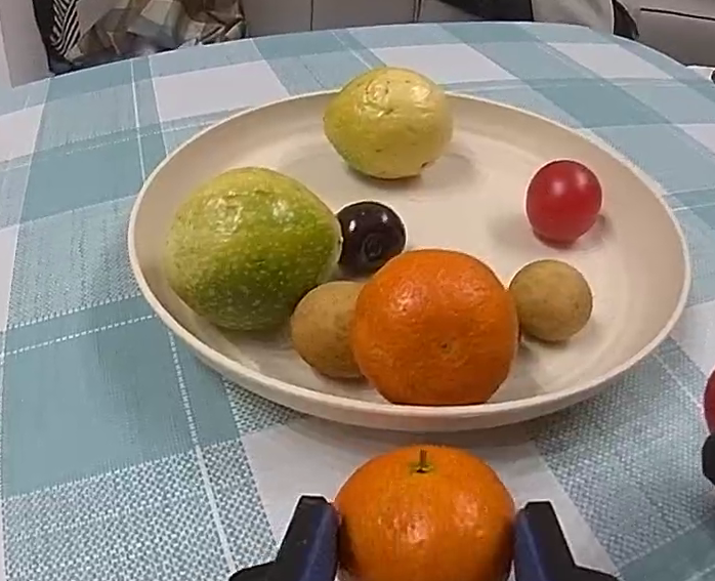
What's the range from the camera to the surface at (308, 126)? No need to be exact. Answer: About 29 centimeters.
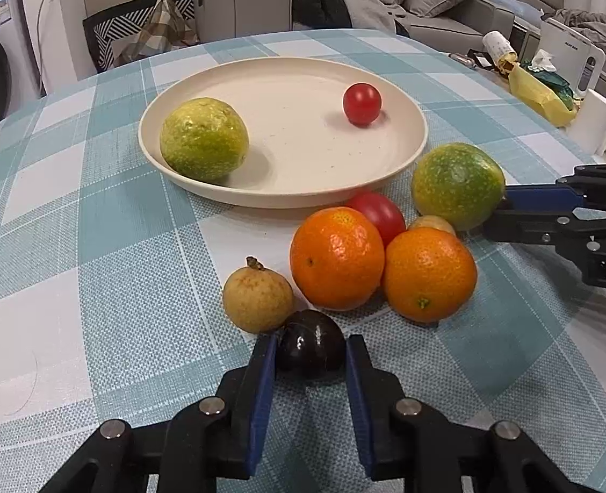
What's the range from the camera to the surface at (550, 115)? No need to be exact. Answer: About 48 centimeters.
